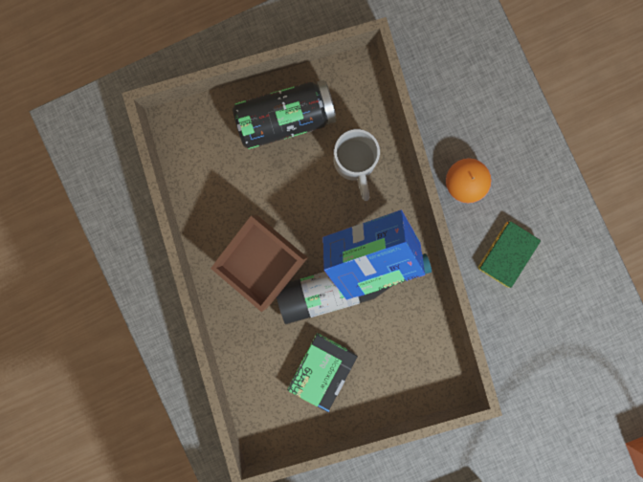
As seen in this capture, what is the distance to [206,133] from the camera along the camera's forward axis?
3.920ft

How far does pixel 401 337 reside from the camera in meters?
1.19

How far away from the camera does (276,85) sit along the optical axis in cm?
119.6

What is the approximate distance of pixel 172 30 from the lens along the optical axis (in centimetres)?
182.9

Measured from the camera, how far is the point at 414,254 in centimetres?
104.7

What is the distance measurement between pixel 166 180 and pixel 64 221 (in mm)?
727

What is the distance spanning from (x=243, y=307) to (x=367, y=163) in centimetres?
29.3

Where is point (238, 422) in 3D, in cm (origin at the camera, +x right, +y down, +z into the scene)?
(-12.7, 27.8, 118.6)

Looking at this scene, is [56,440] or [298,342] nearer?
[298,342]

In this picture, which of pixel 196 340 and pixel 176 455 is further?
pixel 176 455

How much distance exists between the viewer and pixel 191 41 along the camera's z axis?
1.20 meters

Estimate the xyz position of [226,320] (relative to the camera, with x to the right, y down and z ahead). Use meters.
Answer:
(-0.146, 0.123, 1.189)

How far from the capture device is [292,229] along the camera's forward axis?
1.19 metres

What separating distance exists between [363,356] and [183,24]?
101.9 centimetres

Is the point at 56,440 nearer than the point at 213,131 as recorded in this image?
No

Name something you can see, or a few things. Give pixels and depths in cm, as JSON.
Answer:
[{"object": "box", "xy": [373, 255], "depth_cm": 103.9}, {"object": "tray", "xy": [258, 262], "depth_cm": 113.2}, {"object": "jar", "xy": [284, 114], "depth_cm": 112.5}]

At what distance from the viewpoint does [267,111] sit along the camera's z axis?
1125 mm

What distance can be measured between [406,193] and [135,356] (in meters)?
0.91
